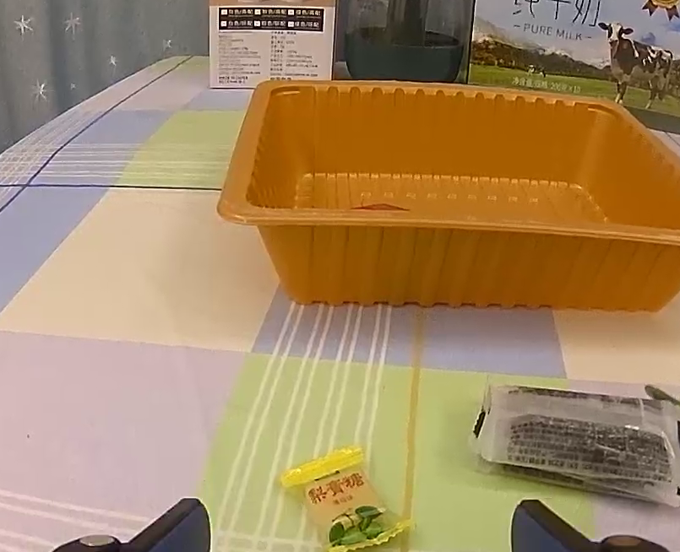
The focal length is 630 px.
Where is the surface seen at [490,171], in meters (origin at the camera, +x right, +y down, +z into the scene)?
(0.109, -0.078, 0.450)

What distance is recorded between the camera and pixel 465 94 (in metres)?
0.430

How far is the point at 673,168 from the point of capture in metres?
0.348

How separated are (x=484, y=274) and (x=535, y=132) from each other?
0.190 metres

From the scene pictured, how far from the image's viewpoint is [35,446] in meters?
0.228

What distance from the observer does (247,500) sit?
0.212m

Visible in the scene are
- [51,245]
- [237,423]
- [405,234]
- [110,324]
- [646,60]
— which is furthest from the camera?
[646,60]

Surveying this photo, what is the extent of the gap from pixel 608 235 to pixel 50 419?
0.258 meters

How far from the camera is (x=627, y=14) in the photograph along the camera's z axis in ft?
1.884

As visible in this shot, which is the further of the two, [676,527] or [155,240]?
[155,240]

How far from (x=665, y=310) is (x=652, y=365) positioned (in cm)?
5.7

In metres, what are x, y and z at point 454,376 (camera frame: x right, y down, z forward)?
(0.051, 0.044, 0.275)

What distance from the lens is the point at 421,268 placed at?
0.970 feet

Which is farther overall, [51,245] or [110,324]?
[51,245]

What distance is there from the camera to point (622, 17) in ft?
1.891

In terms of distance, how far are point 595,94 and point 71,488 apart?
0.621 metres

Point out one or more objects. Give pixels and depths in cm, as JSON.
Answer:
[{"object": "yellow candy", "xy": [346, 511], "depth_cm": 19.7}]

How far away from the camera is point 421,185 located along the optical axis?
1.444ft
